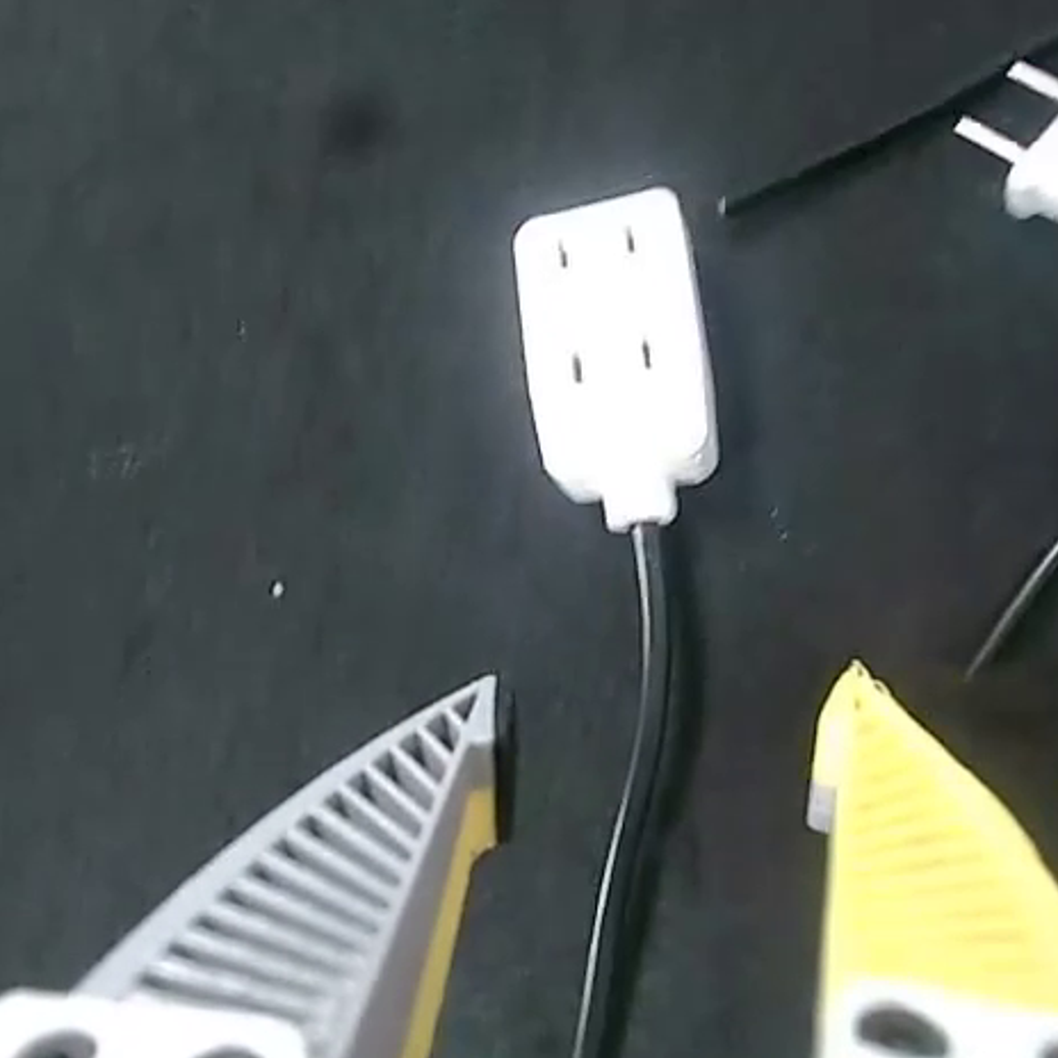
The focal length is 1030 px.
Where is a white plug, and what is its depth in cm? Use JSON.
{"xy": [616, 361], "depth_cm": 17.2}
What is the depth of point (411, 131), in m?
0.219
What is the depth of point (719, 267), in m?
0.192
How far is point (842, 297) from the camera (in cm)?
18.4
